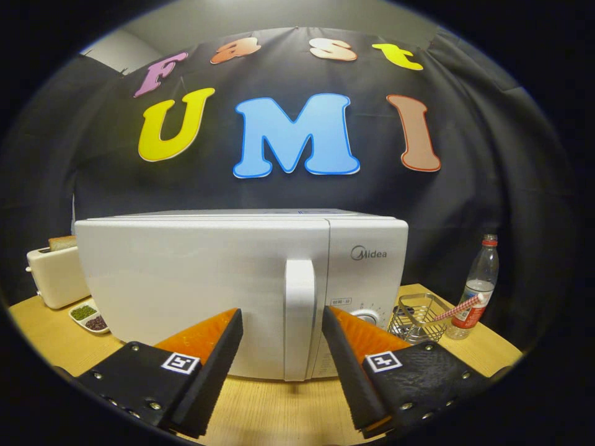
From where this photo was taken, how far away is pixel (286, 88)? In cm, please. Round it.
49cm
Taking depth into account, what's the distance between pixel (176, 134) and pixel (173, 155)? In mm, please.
89mm
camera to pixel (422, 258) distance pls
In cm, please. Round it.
48cm
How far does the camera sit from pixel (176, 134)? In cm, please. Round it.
51cm
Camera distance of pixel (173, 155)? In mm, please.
513mm
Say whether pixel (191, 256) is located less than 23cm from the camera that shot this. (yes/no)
yes
